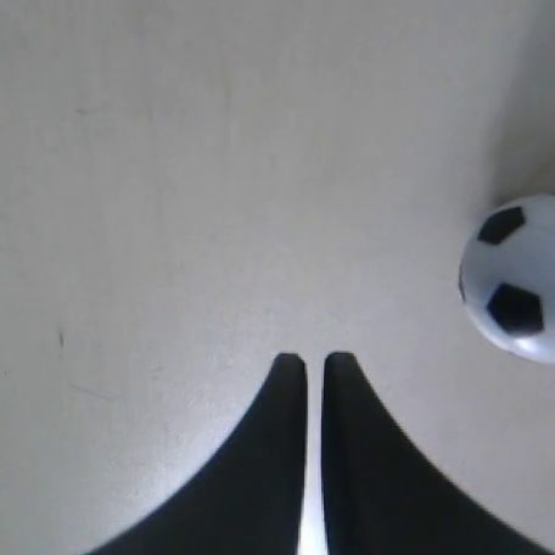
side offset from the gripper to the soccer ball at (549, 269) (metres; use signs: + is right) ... +0.044
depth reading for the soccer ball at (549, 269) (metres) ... 0.113
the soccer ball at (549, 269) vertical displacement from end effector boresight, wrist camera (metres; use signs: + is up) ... +0.027
